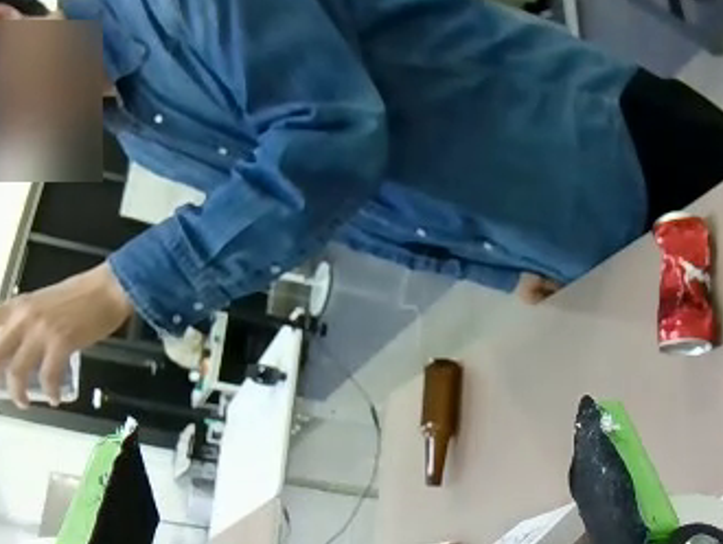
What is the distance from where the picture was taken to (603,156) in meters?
0.91

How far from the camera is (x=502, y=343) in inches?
43.59

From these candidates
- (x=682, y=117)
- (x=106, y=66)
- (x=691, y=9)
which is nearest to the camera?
(x=106, y=66)

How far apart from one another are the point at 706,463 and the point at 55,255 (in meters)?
5.90

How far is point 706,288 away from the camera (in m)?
0.70

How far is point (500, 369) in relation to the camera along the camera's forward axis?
1090 mm

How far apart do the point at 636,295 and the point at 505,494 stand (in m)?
0.34

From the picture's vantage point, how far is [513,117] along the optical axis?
90.0 centimetres

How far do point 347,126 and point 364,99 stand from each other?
0.04 m

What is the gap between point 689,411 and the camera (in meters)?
0.70

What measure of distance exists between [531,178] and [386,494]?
72.6cm

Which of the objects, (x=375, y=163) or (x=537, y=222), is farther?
(x=537, y=222)

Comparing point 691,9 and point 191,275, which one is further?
point 691,9

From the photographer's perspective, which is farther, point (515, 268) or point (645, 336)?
point (515, 268)

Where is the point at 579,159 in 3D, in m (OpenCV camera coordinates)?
(0.257, -0.131, 0.909)

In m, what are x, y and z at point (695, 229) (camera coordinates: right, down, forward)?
(0.316, -0.039, 0.709)

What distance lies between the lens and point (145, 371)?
581.9 cm

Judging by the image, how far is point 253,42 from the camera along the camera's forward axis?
76.6 centimetres

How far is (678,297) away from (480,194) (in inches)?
11.22

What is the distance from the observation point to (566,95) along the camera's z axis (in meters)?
0.91

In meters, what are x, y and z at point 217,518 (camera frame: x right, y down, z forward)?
(-0.506, 0.882, 2.727)

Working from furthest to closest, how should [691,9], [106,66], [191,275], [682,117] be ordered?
[691,9] > [682,117] > [106,66] > [191,275]

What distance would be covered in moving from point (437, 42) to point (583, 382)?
0.42 m
